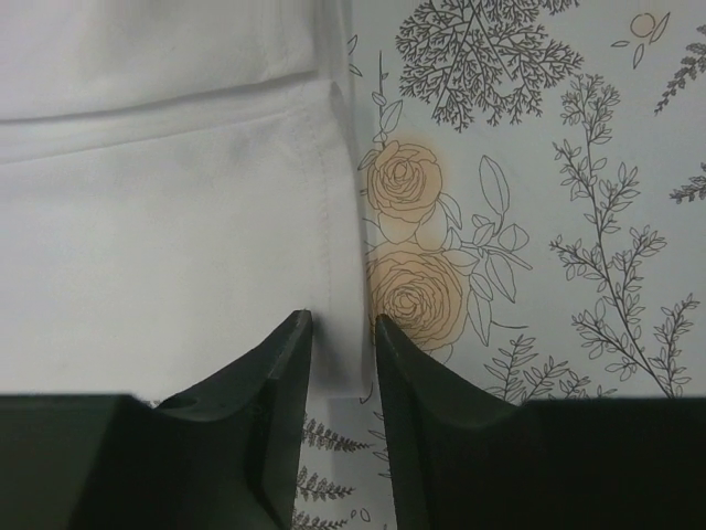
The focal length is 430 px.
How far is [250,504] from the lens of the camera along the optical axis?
0.07m

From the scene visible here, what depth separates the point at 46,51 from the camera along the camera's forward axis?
0.547ft

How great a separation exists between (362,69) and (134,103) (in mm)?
87

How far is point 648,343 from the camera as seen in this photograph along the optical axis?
0.14 m

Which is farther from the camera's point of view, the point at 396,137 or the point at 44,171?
the point at 44,171

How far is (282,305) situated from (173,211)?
54 millimetres

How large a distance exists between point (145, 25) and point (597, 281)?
18.6 cm

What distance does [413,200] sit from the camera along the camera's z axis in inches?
5.89

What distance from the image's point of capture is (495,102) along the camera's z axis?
14.4 cm

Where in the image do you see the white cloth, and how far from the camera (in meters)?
(166,221), 0.162 meters

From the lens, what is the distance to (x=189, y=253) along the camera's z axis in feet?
0.53

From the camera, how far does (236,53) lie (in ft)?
0.51

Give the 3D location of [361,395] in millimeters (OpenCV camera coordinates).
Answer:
(6, 45, 155)

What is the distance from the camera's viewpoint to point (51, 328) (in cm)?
17.2

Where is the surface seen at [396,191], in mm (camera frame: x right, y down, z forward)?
(18, -27, 150)

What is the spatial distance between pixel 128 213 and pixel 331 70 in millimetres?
93

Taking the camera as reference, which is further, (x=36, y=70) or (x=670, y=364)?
(x=36, y=70)

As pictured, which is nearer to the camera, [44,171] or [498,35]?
[498,35]
